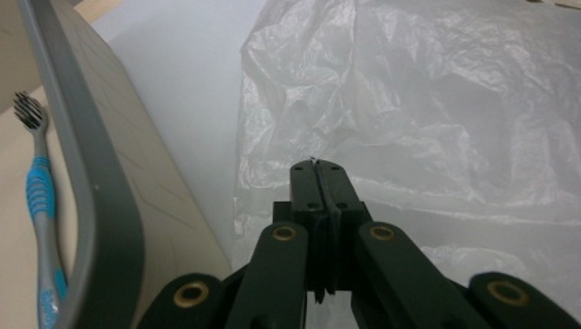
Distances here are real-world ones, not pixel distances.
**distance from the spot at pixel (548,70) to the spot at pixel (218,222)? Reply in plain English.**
Going straight from the spot at pixel (548,70) to the spot at pixel (218,222) covers 17.6 centimeters.

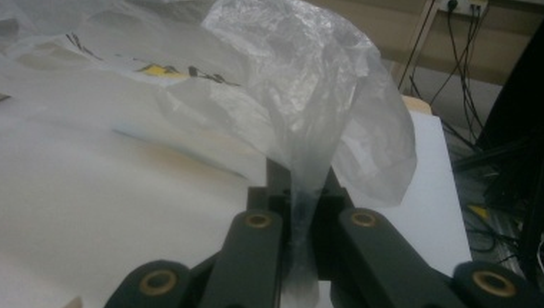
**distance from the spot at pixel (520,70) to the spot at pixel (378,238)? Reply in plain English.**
Going straight from the spot at pixel (520,70) to the spot at pixel (378,238) covers 136.6 centimeters.

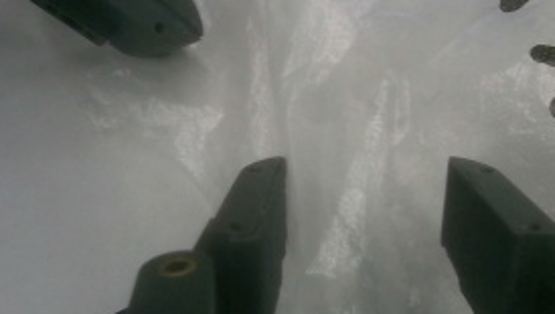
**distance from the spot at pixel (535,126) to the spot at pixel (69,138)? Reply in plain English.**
Going straight from the spot at pixel (535,126) to the spot at pixel (69,138) covers 13.9 centimeters.

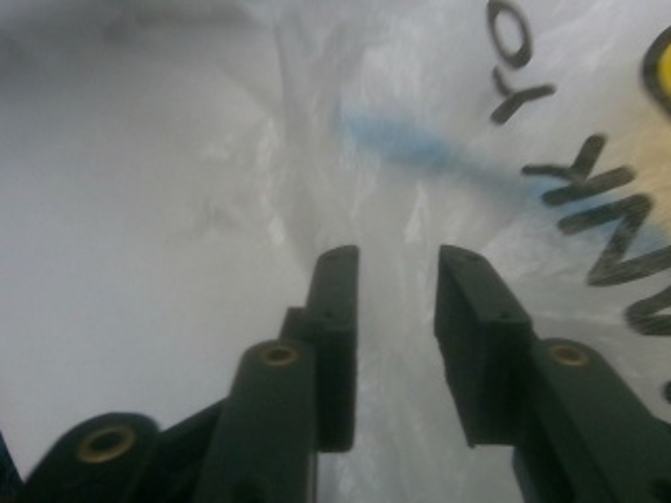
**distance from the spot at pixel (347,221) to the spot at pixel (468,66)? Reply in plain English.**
Going straight from the spot at pixel (347,221) to the spot at pixel (468,66) covers 9.4 centimeters.

